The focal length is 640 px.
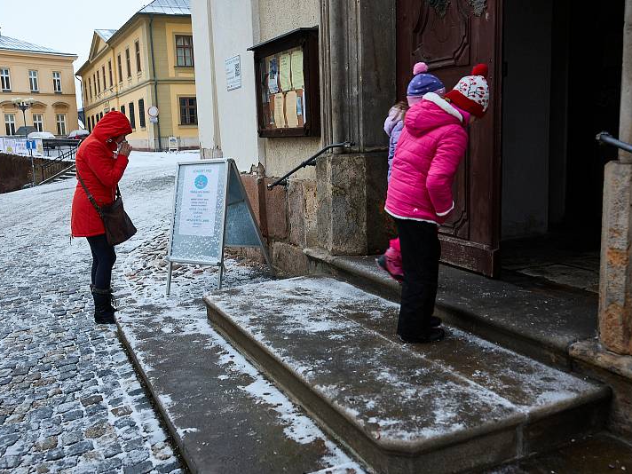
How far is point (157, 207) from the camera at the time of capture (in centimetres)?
1168

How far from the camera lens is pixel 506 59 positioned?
224 inches

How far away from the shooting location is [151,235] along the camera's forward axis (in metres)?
8.95

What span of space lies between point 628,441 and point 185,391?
2067 mm

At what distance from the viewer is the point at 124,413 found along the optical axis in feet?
11.0

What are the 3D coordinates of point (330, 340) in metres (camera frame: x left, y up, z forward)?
(-0.08, -0.57, 3.55)

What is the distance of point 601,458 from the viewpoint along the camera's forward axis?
2553 millimetres

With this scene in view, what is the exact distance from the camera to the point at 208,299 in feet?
15.0

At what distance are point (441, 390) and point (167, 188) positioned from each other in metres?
12.3

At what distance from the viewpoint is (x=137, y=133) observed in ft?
129

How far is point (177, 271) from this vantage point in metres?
6.59

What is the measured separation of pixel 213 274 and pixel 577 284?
3499mm

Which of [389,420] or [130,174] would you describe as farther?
[130,174]

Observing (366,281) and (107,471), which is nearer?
(107,471)

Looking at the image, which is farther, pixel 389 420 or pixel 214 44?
pixel 214 44

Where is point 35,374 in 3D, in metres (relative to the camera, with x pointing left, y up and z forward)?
(1.75, -0.86, 3.99)

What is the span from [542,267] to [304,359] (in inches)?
85.4

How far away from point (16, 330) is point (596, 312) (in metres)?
4.10

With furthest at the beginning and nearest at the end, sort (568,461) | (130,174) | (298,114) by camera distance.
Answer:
(130,174) > (298,114) > (568,461)

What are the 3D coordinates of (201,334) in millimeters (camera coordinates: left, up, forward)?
(777, -657, 4344)

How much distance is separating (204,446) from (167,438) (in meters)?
0.38

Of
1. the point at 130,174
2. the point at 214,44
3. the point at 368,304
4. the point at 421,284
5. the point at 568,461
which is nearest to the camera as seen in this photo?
the point at 568,461

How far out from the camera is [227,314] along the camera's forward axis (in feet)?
13.7
